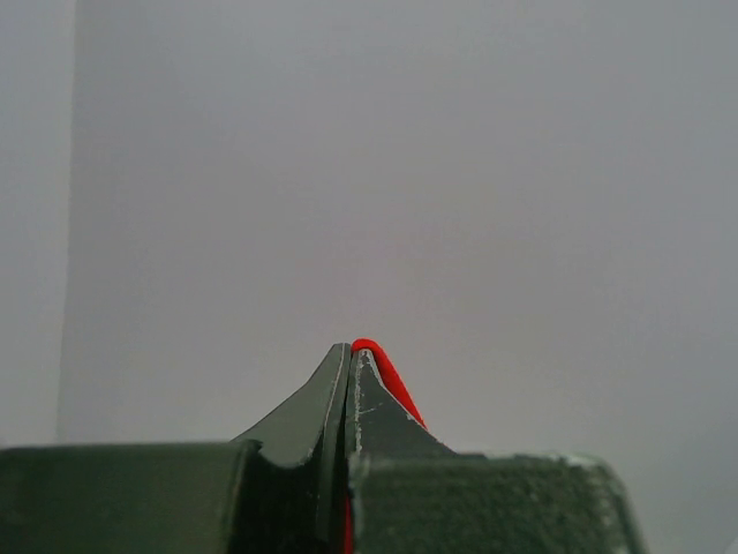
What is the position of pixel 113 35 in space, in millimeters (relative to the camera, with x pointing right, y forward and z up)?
(-276, 466, 257)

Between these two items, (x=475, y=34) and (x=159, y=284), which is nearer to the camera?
(x=475, y=34)

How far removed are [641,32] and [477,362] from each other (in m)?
0.45

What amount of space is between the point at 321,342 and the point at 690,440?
25.13 inches

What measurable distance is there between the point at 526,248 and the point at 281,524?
58.2 centimetres

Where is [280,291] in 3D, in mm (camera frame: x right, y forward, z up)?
(-125, 590, -14)

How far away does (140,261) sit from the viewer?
56.2 cm

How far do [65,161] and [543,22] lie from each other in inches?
21.74

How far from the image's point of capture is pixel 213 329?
605mm

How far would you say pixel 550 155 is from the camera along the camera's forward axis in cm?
54.6

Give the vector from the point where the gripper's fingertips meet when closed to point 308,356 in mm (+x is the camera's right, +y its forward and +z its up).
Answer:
(-87, 482, -81)

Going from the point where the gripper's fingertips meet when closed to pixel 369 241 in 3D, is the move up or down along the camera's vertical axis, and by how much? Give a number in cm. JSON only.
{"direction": "up", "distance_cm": 7.4}

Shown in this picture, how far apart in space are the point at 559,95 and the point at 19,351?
0.69 m

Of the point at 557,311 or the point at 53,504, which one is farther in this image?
the point at 557,311

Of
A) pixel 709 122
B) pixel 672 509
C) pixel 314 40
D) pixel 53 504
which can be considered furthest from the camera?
pixel 672 509

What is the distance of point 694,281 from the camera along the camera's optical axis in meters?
0.63

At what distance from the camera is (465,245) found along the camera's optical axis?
1.909ft

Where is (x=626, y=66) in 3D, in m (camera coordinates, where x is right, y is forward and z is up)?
(0.290, 0.514, 0.248)

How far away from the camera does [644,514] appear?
804 mm

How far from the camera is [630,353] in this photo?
0.67 meters

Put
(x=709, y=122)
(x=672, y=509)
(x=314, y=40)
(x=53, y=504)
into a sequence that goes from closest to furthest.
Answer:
(x=53, y=504) → (x=314, y=40) → (x=709, y=122) → (x=672, y=509)

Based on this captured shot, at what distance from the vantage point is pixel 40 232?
0.49 meters

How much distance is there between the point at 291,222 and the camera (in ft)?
1.82

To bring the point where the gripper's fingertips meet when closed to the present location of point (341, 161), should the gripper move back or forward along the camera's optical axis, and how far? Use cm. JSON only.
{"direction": "forward", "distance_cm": 38.3}

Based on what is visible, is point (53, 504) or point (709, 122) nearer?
point (53, 504)

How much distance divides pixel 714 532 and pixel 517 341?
61.0 cm

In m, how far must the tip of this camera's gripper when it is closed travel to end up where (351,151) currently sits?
0.42
